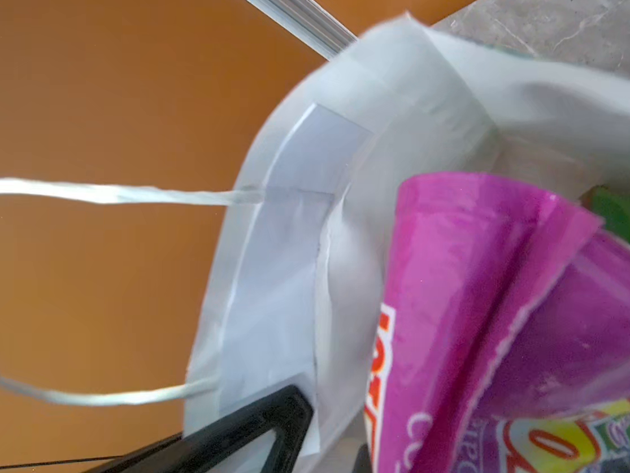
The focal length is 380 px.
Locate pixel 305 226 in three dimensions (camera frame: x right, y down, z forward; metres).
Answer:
(-0.002, -0.004, 0.155)

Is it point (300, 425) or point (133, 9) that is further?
point (133, 9)

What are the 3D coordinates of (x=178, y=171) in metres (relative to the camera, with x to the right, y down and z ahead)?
(-0.173, -0.079, 0.546)

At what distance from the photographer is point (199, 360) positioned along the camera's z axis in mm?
146

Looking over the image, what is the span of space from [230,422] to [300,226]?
7.1 cm

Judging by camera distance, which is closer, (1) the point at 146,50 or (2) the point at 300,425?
(2) the point at 300,425

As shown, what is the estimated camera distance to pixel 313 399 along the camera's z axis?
16.4cm

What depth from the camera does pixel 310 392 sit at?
0.539 ft

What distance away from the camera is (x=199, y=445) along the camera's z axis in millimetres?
134

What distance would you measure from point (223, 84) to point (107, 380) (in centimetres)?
39.0

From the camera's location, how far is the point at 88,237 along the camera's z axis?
1.612ft

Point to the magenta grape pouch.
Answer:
(496,298)

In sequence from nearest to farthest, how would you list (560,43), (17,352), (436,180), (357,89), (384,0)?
1. (436,180)
2. (357,89)
3. (560,43)
4. (17,352)
5. (384,0)

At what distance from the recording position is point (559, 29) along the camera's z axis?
15.31 inches

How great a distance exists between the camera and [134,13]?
1.728ft

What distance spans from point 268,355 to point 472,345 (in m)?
0.099

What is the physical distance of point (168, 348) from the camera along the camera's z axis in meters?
0.529
